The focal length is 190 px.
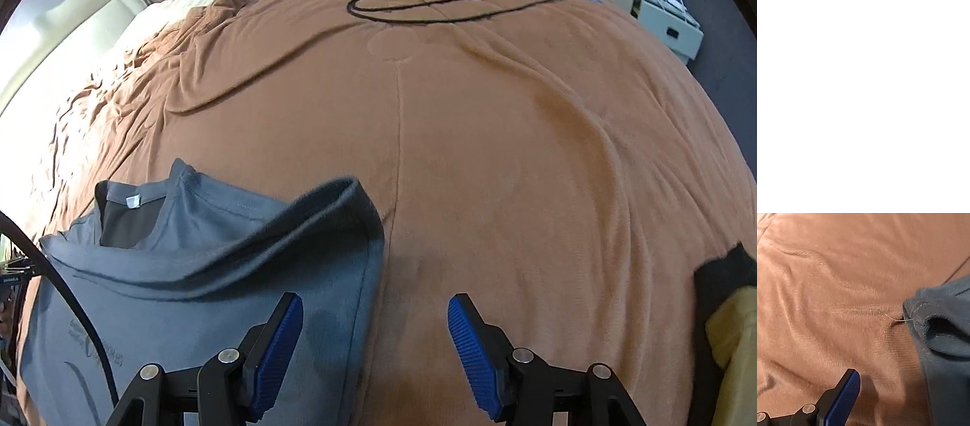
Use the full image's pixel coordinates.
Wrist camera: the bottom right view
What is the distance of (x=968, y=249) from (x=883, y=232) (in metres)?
0.09

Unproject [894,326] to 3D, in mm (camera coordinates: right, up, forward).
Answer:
(24, -5, 144)

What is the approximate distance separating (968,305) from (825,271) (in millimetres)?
139

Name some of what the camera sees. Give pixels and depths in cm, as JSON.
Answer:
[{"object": "orange blanket", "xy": [853, 233], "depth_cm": 19.5}]

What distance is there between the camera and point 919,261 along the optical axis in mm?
163

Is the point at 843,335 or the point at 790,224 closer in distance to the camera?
the point at 843,335

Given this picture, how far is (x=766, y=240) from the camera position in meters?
0.23

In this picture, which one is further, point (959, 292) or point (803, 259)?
point (803, 259)

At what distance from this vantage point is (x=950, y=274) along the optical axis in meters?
0.15

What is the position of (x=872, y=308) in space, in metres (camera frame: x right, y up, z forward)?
(0.008, 0.009, 0.153)

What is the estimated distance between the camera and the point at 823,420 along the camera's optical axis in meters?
0.07

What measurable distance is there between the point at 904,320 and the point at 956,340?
4.4 centimetres

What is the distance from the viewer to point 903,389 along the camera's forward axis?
0.12m

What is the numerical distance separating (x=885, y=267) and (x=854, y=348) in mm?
80

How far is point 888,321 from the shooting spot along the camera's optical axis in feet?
0.48

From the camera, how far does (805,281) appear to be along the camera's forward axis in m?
0.18

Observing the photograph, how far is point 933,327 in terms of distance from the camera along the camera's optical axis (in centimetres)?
12.0

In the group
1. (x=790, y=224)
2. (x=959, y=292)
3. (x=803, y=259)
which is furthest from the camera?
(x=790, y=224)
